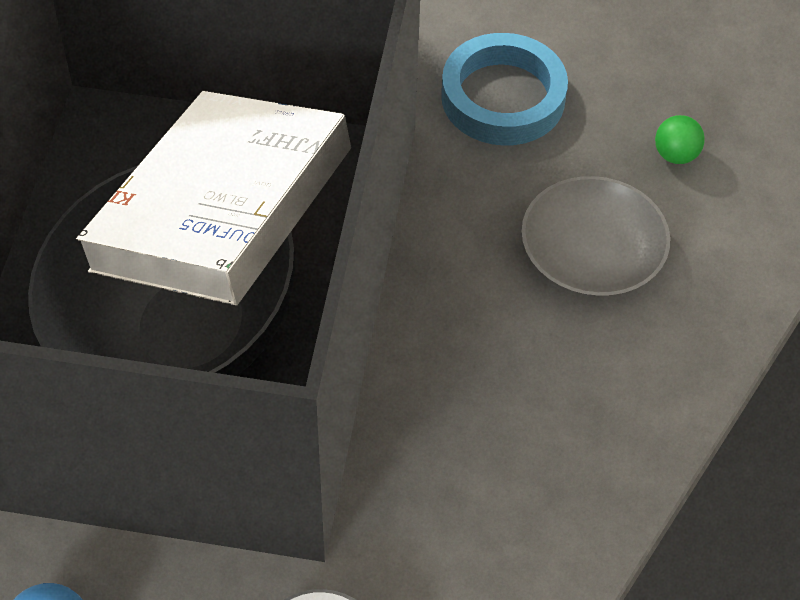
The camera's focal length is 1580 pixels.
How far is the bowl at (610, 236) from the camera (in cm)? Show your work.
Real size ≈ 11.5 cm
Edges: (522, 236), (669, 236)
Size in pixels = 669 − 522 = 147 px
Depth = focal length × real size ÷ size in pixels = 1580 × 11.5 ÷ 147 = 123.6 cm
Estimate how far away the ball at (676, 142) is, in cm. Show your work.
Real size ≈ 3.9 cm
Edges: (663, 156), (697, 122)
Size in pixels = √((697 − 663)² + (156 − 122)²) = 48 px
Depth = focal length × real size ÷ size in pixels = 1580 × 3.9 ÷ 48 = 128.4 cm
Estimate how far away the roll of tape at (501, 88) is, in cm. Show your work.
Real size ≈ 10.3 cm
Edges: (442, 80), (565, 98)
Size in pixels = √((565 − 442)² + (98 − 80)²) = 124 px
Depth = focal length × real size ÷ size in pixels = 1580 × 10.3 ÷ 124 = 131.2 cm
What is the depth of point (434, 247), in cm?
124.8
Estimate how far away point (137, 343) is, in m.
1.184
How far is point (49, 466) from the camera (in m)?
1.042
